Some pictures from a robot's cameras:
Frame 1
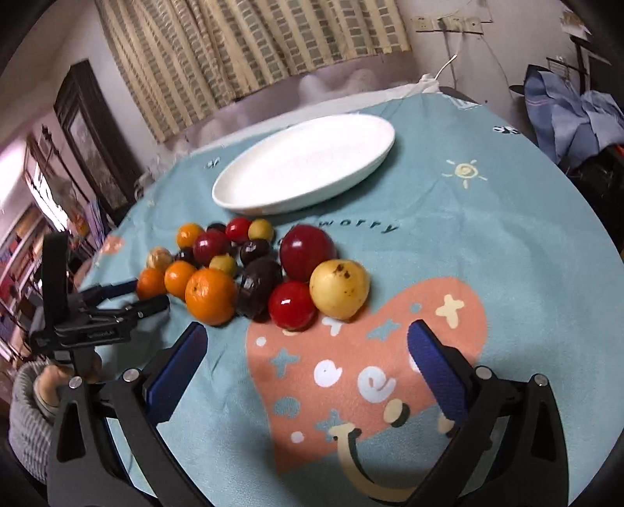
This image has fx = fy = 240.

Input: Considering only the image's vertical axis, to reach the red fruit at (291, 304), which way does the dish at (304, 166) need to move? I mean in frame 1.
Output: Down
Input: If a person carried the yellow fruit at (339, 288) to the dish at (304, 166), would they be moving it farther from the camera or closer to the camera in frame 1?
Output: Farther
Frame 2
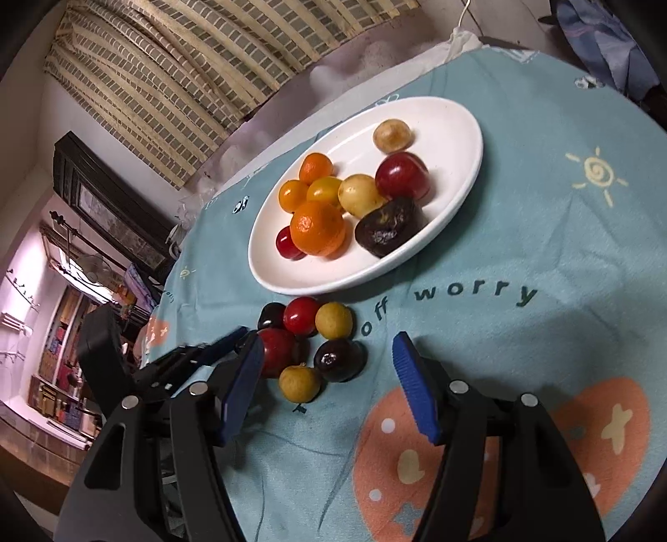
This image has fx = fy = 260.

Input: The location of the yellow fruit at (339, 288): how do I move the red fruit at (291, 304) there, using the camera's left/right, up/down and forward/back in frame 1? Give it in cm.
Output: 2.8 cm right; 1.2 cm up; 1.3 cm back
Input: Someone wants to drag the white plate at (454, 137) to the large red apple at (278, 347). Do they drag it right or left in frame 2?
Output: Left
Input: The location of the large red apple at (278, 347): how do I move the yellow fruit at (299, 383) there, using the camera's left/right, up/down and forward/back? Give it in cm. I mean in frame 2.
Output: 1.7 cm left; 1.8 cm up; 2.0 cm forward
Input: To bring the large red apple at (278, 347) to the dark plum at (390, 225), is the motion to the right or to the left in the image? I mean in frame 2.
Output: Right
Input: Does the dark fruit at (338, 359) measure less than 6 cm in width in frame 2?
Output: Yes
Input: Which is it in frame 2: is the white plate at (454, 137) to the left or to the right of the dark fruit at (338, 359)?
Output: Right
